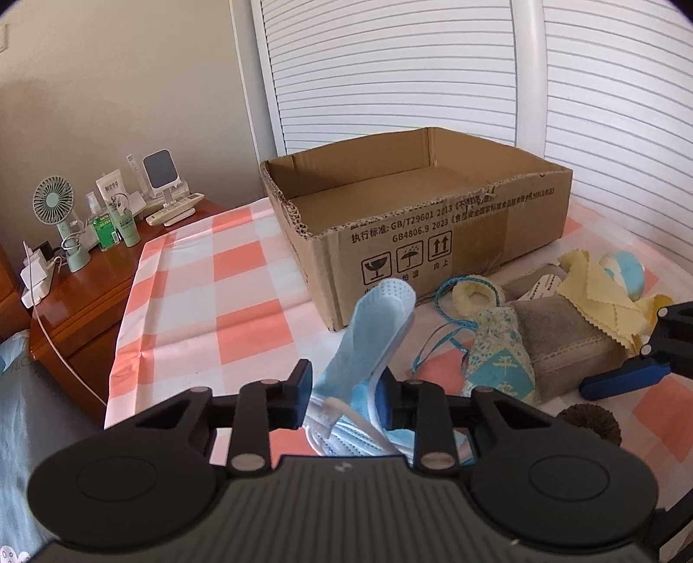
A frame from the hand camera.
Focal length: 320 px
Relative to the camera, the checked worktop @ (243,303) sits at a depth of 263 mm.
The image puts the cardboard box @ (415,208) at a depth of 186 mm.
From the lens, pixel (464,105) is about 487 mm away.
